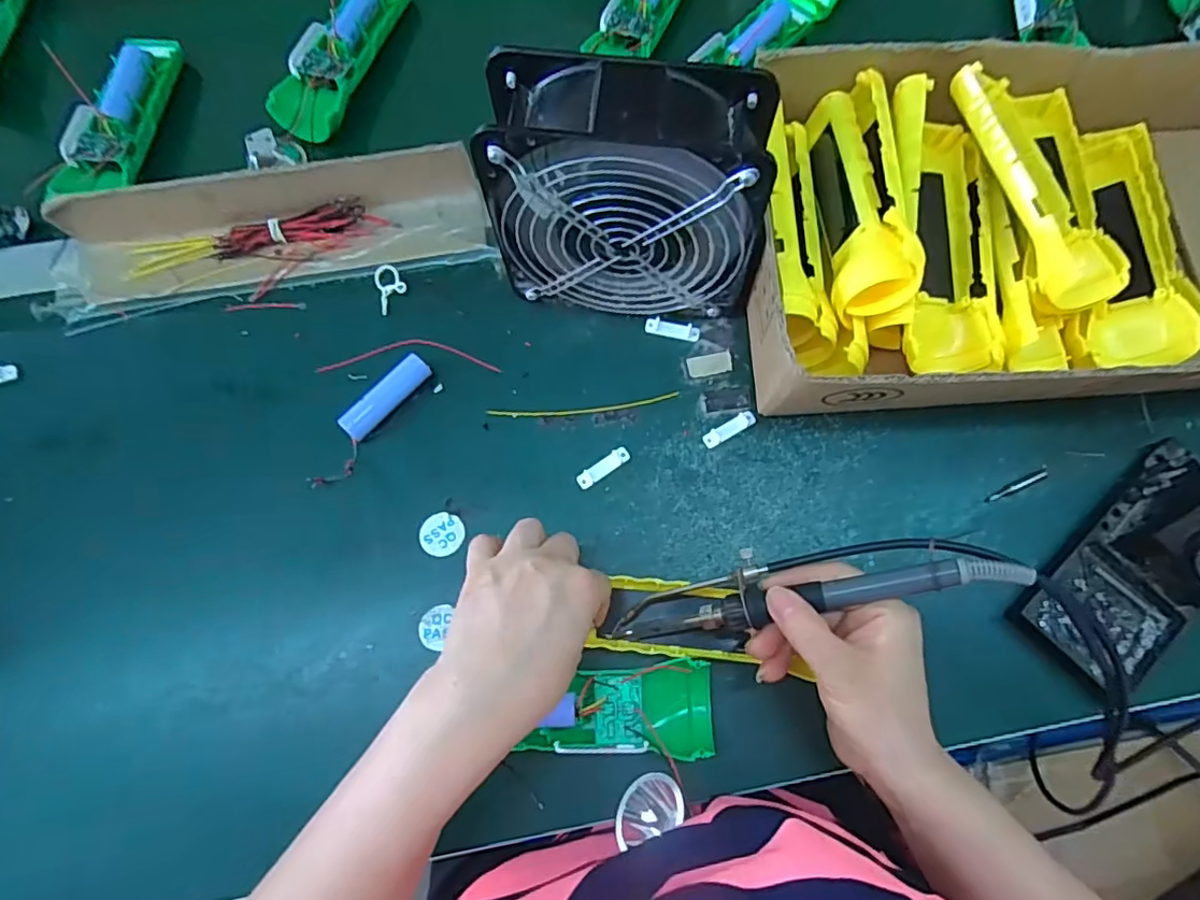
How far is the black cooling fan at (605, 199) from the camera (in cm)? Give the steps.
Edge pixels: (474, 169), (774, 169)
Real size ≈ 17.7 cm
Size in the image = 774 − 474 = 300 px
Focal length ≈ 620 px
Depth = focal length × real size ÷ size in the image = 620 × 17.7 ÷ 300 = 36.6 cm
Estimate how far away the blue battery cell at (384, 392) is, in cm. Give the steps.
Edge pixels: (345, 433), (425, 361)
Real size ≈ 7.0 cm
Size in the image = √((425 − 345)² + (433 − 361)²) = 108 px
Depth = focal length × real size ÷ size in the image = 620 × 7.0 ÷ 108 = 40.2 cm
